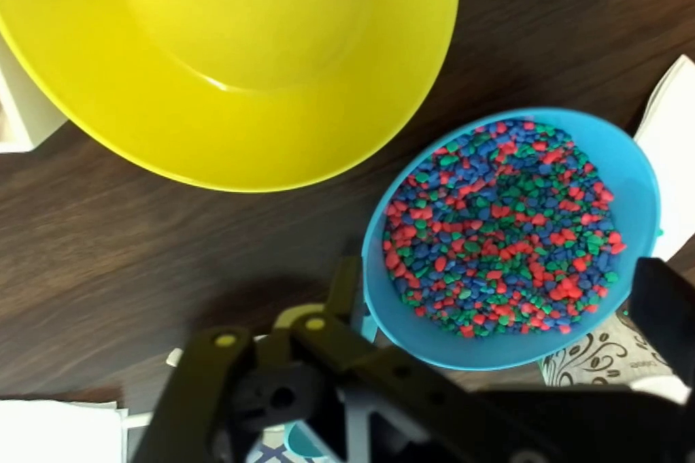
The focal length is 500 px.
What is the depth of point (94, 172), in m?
0.284
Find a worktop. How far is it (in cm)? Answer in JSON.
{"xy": [134, 272], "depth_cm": 32.2}
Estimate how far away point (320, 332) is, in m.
0.111
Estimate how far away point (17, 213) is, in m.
0.289
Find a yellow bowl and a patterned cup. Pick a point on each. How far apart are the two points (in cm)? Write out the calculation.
Yellow bowl: pixel (250, 130), depth ~ 25.7 cm
Patterned cup: pixel (603, 354), depth ~ 31.1 cm
Offset in the image plane ~ 24.1 cm
Depth offset = 31.1 - 25.7 = 5.4 cm
Straight-line distance = sqrt(offset in the image plane**2 + depth offset**2) = sqrt(24.1**2 + 5.4**2) = 24.7 cm
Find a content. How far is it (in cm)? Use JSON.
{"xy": [494, 245], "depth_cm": 31.6}
